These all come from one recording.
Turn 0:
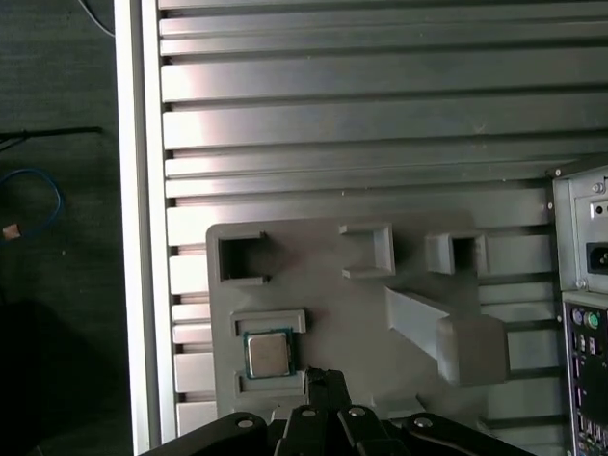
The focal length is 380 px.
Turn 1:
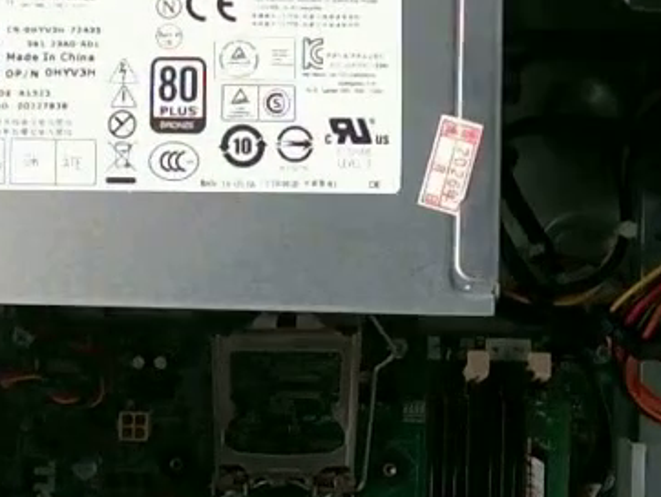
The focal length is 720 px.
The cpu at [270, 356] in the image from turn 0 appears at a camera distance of 29 cm.
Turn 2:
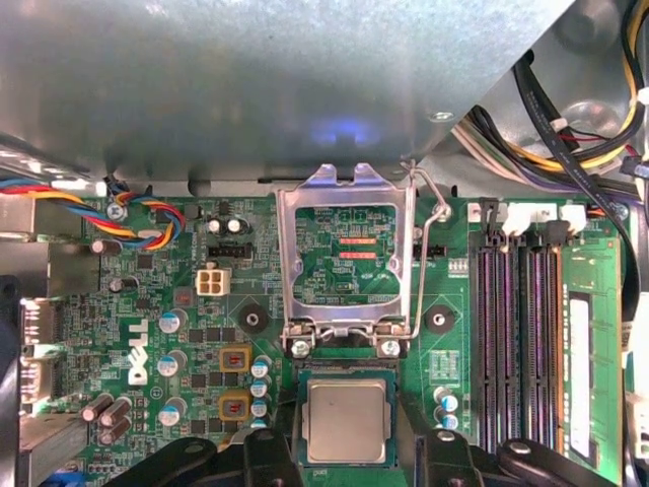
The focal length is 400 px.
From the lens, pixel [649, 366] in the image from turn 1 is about 26 cm away.
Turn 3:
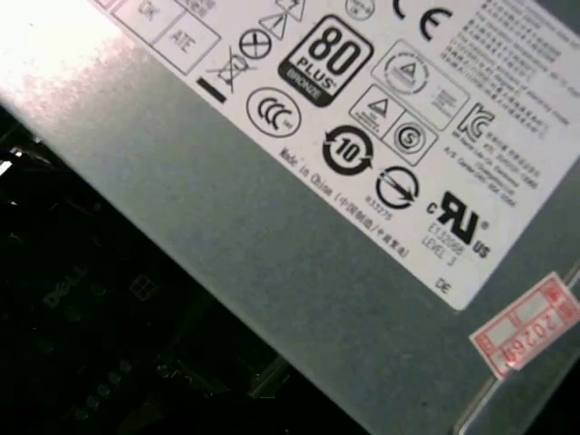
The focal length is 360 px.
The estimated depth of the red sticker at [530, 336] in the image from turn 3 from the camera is 5 cm.
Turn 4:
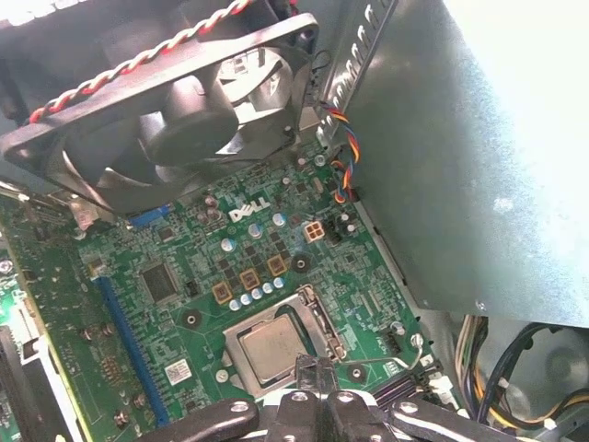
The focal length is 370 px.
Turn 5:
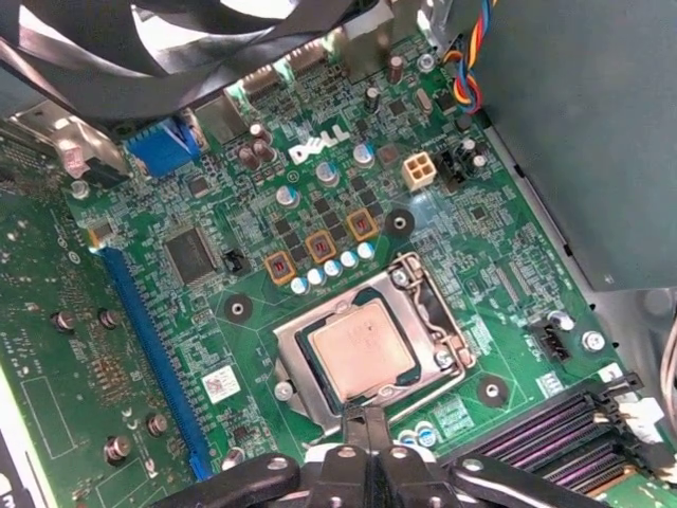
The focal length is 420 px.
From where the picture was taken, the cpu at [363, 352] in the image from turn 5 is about 16 cm away.
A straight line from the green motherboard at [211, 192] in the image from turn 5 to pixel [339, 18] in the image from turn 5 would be 9 cm long.
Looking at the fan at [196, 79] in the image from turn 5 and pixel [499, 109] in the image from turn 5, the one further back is pixel [499, 109] in the image from turn 5.
